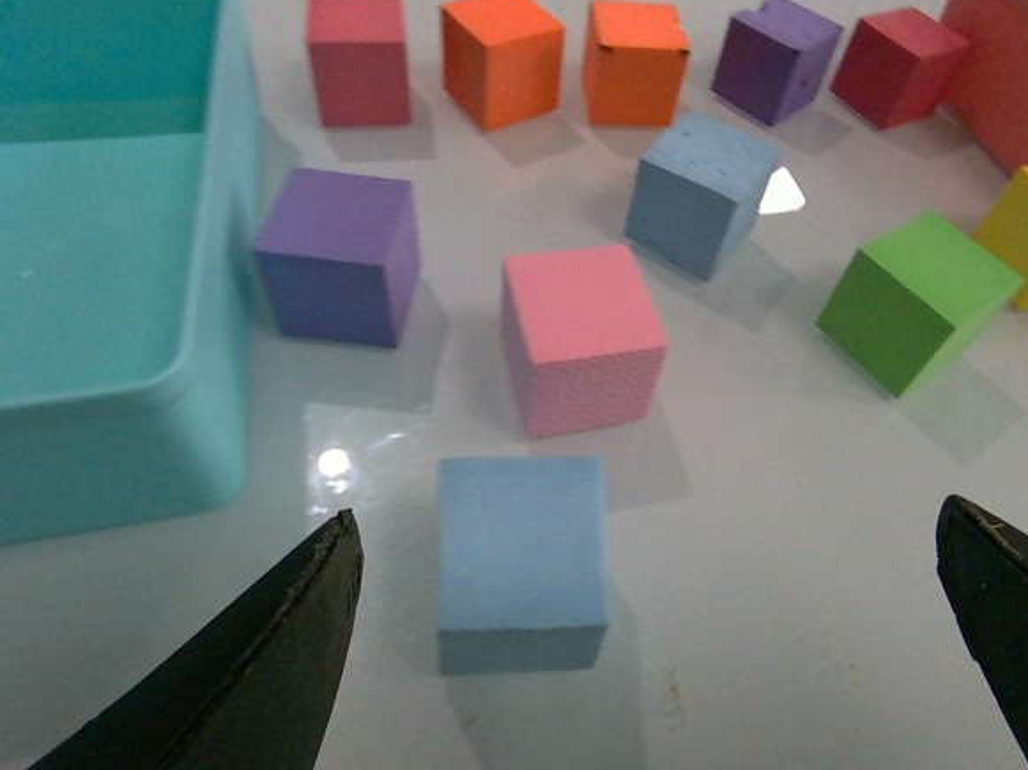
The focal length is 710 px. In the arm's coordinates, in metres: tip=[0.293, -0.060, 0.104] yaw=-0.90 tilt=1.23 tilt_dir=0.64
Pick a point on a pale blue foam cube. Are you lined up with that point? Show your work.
Pale blue foam cube: pixel (705, 172)
Where the gripper would land, going straight down: (517, 766)
Gap right in the image ~ 0.078 m
Gap up in the image ~ 0.265 m
Image right, in the arm's axes = (cos(yaw), sin(yaw)) = (cos(-0.90), sin(-0.90)) = (0.622, -0.783)
Image up, in the arm's axes = (-sin(yaw), cos(yaw)) = (0.783, 0.622)
Move = gap right * image right + gap up * image up = 0.078 * (0.622, -0.783) + 0.265 * (0.783, 0.622) = (0.256, 0.104) m
Target = tip + move = (0.293, -0.060) + (0.256, 0.104) = (0.549, 0.044) m
Length of the move = sqrt(0.256**2 + 0.104**2) = 0.276 m
Lined up (within 0.02 m)? 0.276 >= 0.02, so no
